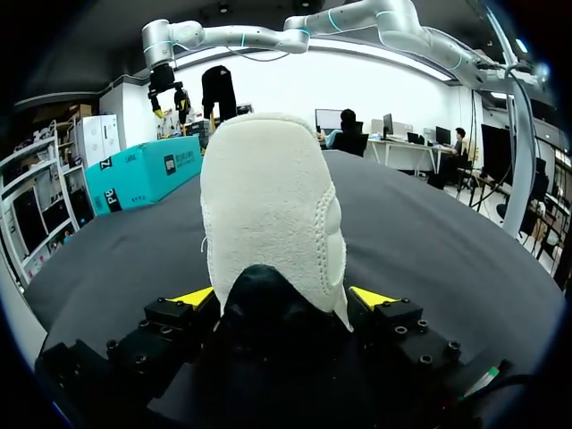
(1) Find the distance between pixel 271,268 and the camera.
Solution: 2.8 inches
(2) Report the depth value at pixel 326,120.
Solution: 110.8 inches
(3) camera to pixel 168,285 longer than camera to pixel 420,231?
Solution: No
(4) How far off is pixel 420,231 from pixel 322,87?
Solution: 134.9 inches
